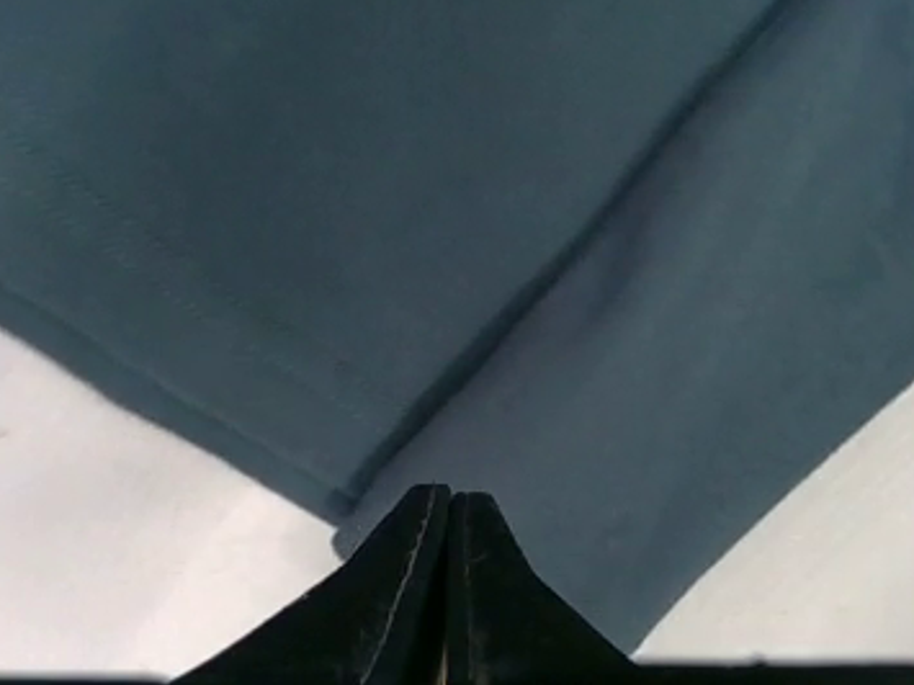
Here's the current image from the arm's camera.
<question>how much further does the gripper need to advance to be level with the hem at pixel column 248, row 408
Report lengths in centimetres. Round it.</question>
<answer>Around 4 cm forward.</answer>
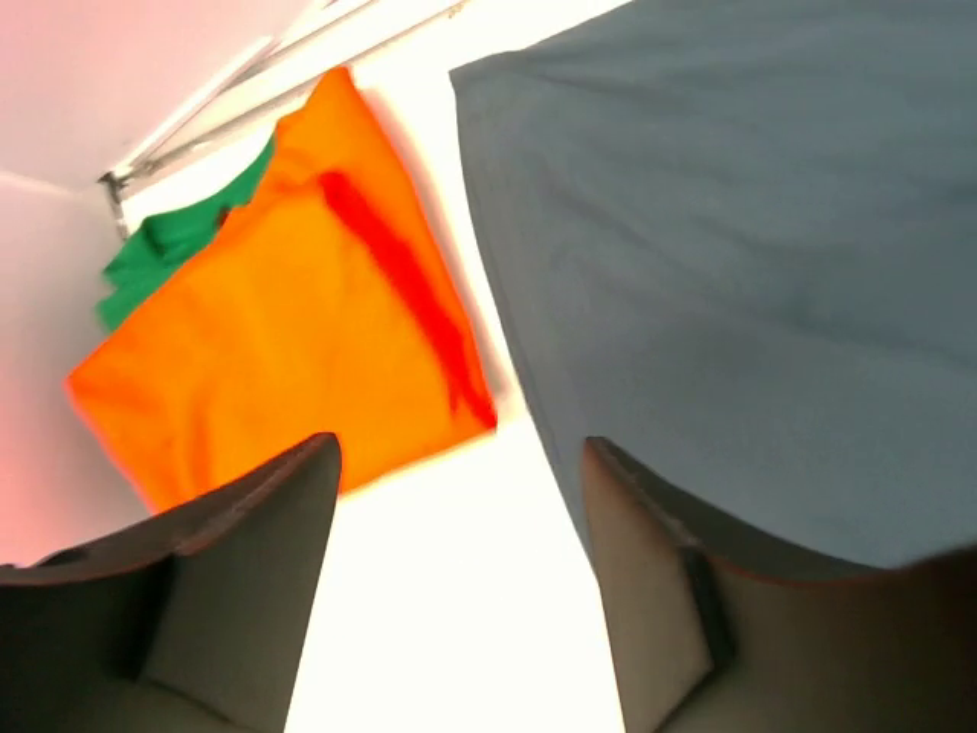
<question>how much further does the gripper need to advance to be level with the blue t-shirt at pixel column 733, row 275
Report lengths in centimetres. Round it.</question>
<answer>Around 16 cm forward.</answer>
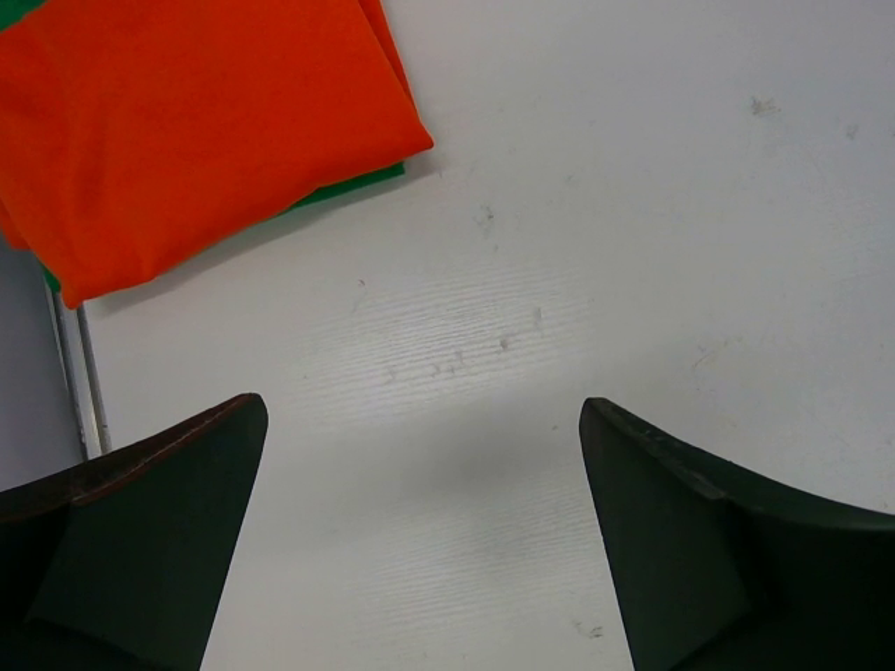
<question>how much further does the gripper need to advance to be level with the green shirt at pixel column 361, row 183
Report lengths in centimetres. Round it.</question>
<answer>Around 23 cm forward.</answer>
